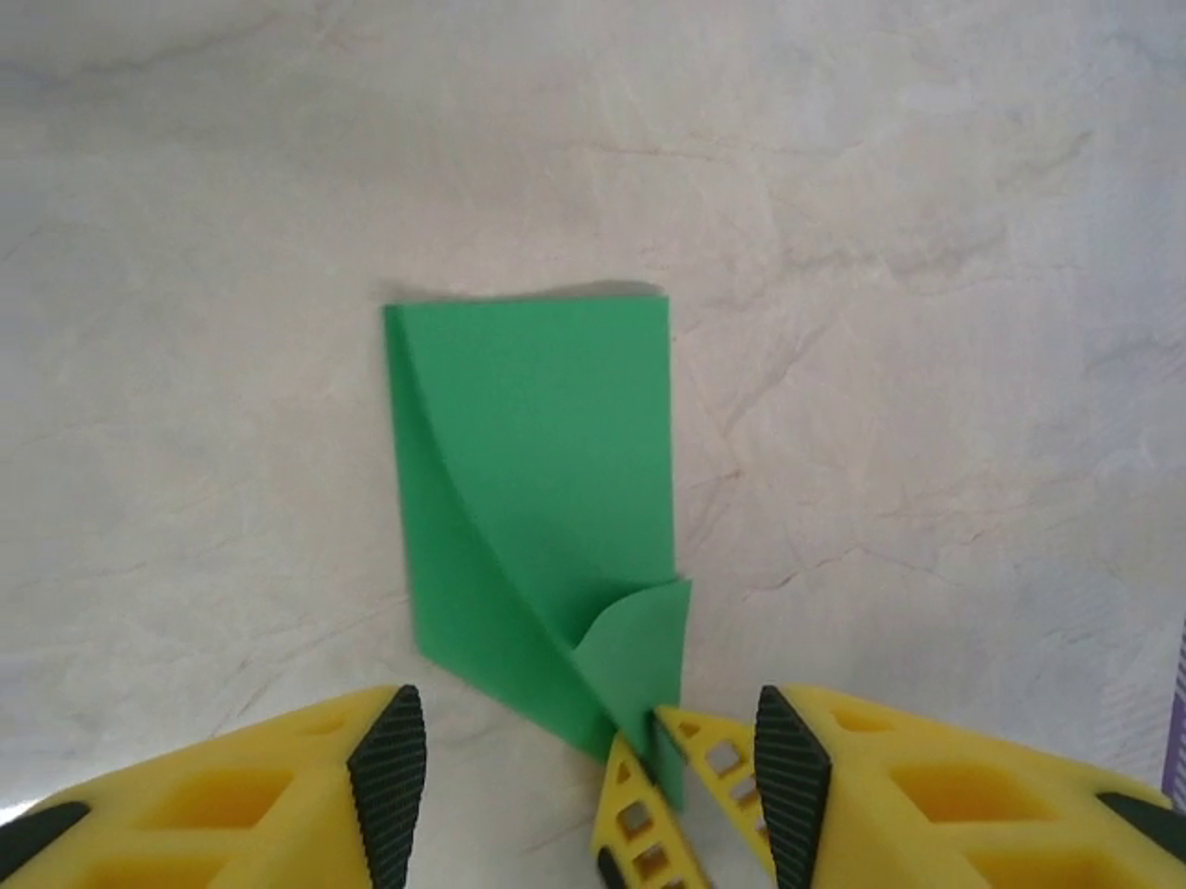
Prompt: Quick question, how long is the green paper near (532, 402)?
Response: 138 millimetres

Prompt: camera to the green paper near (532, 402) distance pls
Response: 219 millimetres

